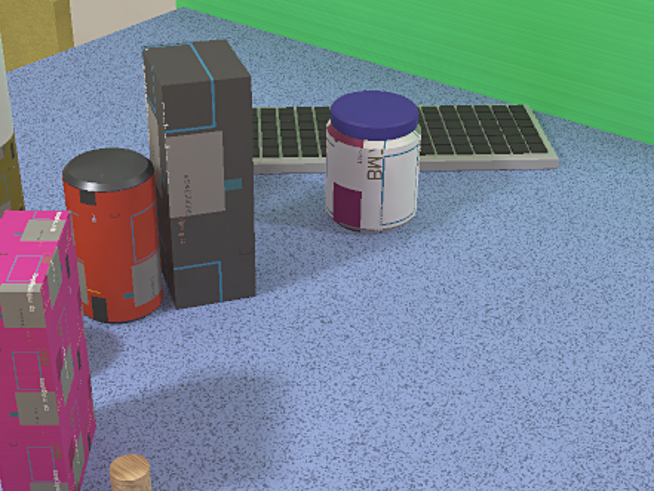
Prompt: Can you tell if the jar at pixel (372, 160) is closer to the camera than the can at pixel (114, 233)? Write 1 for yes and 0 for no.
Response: 0

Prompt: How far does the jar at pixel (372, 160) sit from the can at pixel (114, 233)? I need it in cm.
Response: 23.8 centimetres

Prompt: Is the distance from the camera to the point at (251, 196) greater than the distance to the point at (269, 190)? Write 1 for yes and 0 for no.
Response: 0

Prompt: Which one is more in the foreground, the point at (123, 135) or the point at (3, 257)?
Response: the point at (3, 257)

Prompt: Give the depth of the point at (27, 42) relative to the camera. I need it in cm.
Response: 222.4 centimetres

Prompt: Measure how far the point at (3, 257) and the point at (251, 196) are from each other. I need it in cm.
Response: 25.8 centimetres

